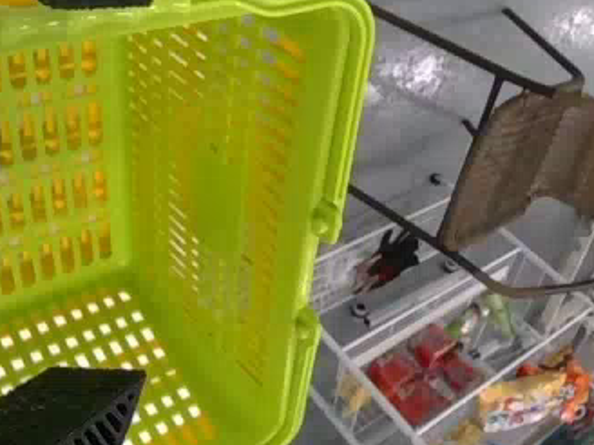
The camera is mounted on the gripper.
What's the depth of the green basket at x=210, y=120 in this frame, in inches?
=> The depth is 16.3in.
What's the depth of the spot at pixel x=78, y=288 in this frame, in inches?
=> The depth is 22.5in.
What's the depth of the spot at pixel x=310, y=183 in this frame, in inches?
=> The depth is 14.4in.
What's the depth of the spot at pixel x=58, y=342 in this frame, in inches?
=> The depth is 21.2in.
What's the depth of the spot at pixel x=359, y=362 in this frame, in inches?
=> The depth is 72.1in.
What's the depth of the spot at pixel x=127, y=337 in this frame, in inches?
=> The depth is 21.7in.
